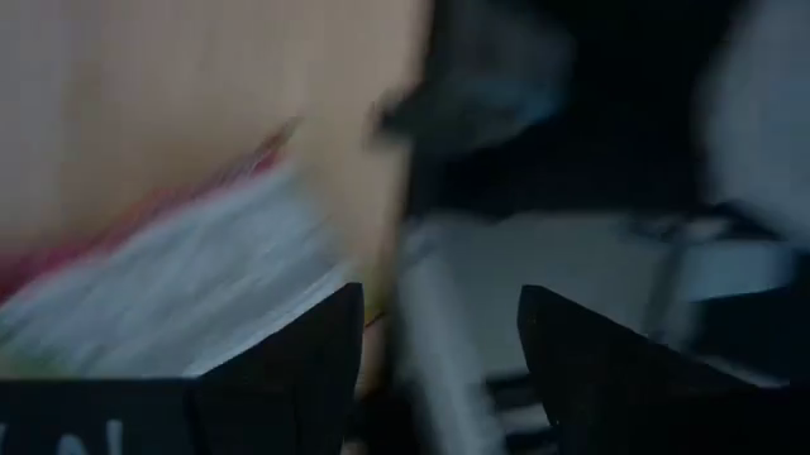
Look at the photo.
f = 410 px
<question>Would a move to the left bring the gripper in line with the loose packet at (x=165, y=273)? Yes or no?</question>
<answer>Yes</answer>
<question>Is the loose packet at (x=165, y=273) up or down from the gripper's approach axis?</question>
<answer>Down</answer>
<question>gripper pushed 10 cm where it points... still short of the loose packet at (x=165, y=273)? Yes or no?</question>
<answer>No</answer>
